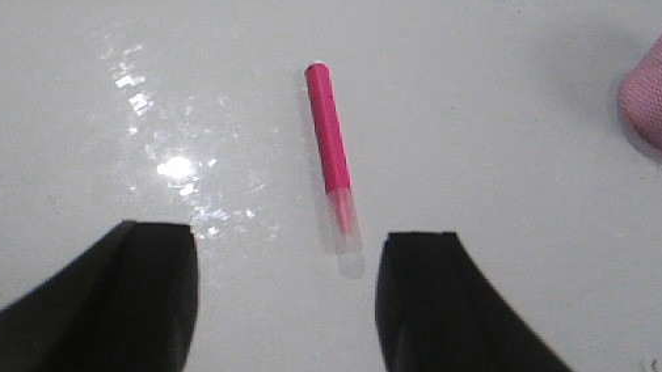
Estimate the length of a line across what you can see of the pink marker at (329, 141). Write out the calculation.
Real size ≈ 12.5 cm
Endpoints: (316, 63), (349, 252)
Apparent size = √((349 − 316)² + (252 − 63)²) = 192 px
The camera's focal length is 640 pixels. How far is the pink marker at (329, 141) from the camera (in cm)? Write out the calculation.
Depth = focal length × real size ÷ apparent size = 640 × 12.5 ÷ 192 = 41.7 cm
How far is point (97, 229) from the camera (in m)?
0.37
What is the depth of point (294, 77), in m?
0.43
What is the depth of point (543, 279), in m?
0.36
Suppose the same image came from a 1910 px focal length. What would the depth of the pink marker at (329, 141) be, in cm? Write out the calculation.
Depth = focal length × real size ÷ apparent size = 1910 × 12.5 ÷ 192 = 124.3 cm
